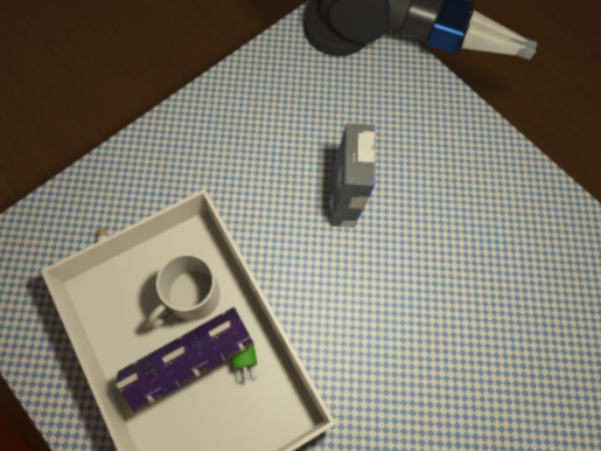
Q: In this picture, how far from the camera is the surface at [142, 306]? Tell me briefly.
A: 79.9 centimeters from the camera.
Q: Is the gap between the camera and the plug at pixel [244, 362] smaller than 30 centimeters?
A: no
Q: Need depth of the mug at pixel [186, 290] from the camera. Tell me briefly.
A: Depth: 80.8 centimeters.
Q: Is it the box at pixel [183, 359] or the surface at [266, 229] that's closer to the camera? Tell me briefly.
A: Pretty sure it's the box at pixel [183, 359].
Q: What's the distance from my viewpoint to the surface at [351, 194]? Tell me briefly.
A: Looks like 73.0 centimeters.
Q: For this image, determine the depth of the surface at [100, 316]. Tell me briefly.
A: Maybe 79.1 centimeters.
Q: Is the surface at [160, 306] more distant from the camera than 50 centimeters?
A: yes
